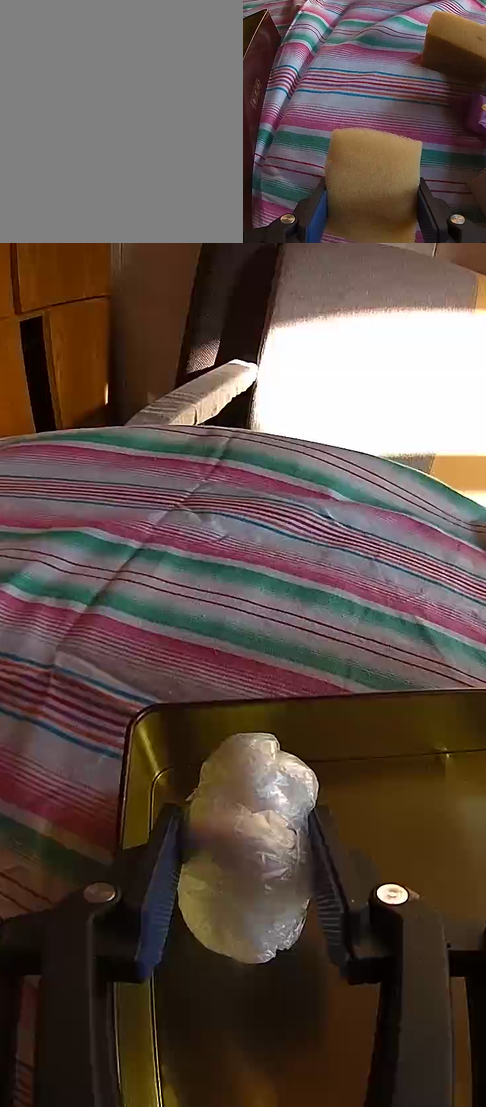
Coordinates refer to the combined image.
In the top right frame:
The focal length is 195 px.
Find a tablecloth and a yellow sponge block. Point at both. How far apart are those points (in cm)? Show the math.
Tablecloth: pixel (376, 86), depth ~ 18.2 cm
Yellow sponge block: pixel (373, 184), depth ~ 10.1 cm
Difference across the image ~ 7.1 cm
Depth difference = 18.2 - 10.1 = 8.1 cm
Straight-line distance = sqrt(difference across the image**2 + depth difference**2) = sqrt(7.1**2 + 8.1**2) = 10.8 cm
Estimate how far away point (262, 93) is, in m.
0.182
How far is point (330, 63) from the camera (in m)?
0.198
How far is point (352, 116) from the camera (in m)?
0.167
